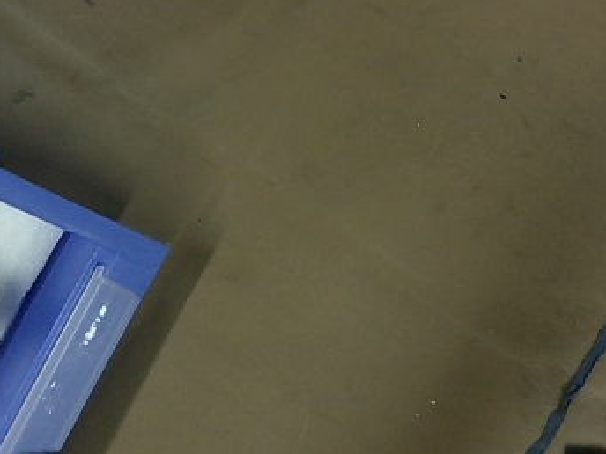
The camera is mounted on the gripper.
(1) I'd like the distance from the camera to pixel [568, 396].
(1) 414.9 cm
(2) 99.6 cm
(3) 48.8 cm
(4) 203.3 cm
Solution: 3
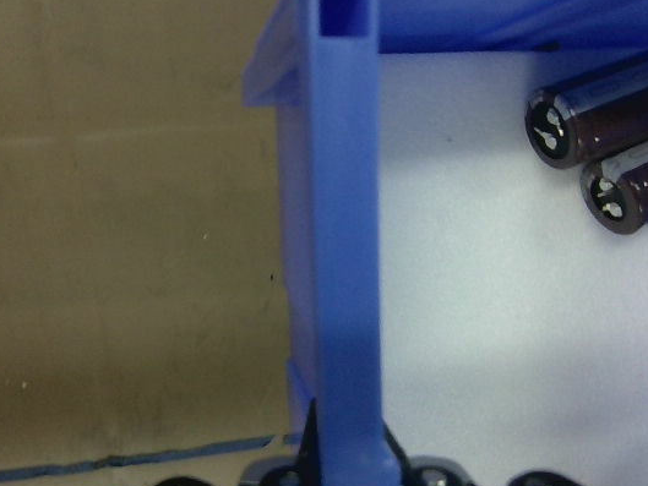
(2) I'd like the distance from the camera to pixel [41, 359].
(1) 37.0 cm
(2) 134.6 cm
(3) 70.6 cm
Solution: 1
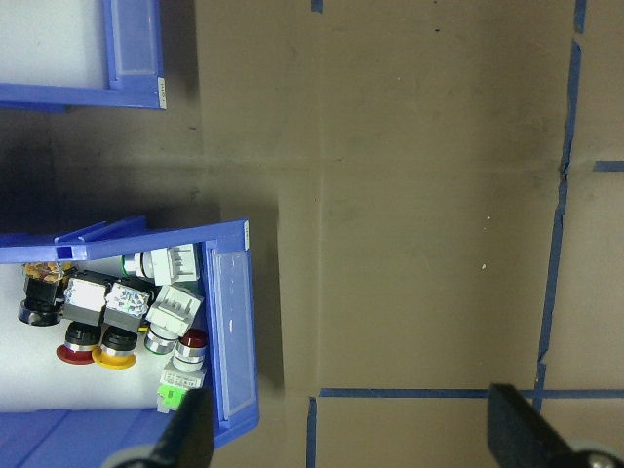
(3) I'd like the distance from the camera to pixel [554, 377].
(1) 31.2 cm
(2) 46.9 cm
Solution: 2
